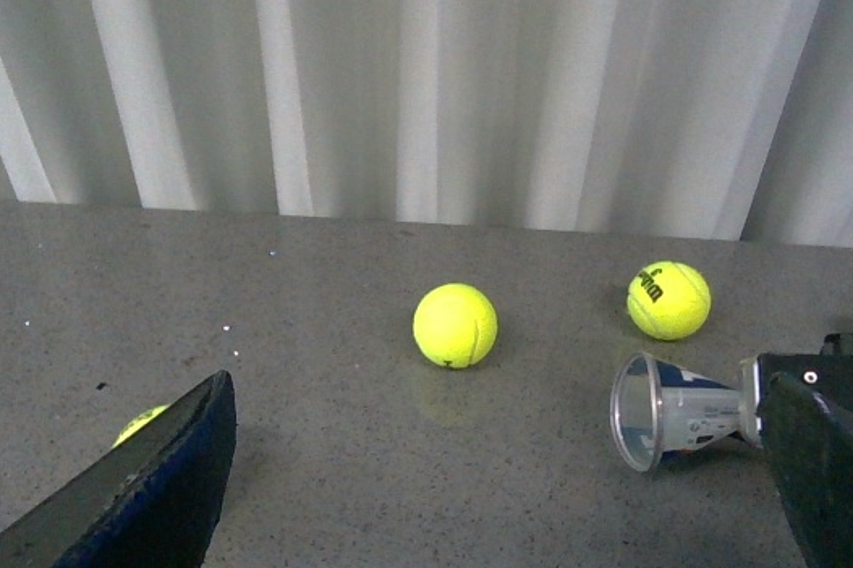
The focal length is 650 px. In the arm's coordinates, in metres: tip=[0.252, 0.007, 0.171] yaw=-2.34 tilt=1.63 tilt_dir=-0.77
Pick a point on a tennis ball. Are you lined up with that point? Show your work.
Tennis ball: at (455, 316)
Spot straight below the gripper: below the picture
Offset right in the picture ≈ 0.013 m
Offset up in the picture ≈ 0.347 m
Picture right, in the arm's axes = (cos(yaw), sin(yaw)) = (cos(-2.34), sin(-2.34)) = (-0.696, -0.718)
Picture up, in the arm's axes = (-sin(yaw), cos(yaw)) = (0.718, -0.696)
Move = offset right × picture right + offset up × picture up = 0.013 × (-0.696, -0.718) + 0.347 × (0.718, -0.696) = (0.240, -0.251) m
Target = tip + move = (0.252, 0.007) + (0.240, -0.251) = (0.492, -0.244) m
Length of the move = √(0.240² + (-0.251)²) = 0.347 m
Lined up (within 0.02 m)? 0.347 ≥ 0.02, so no
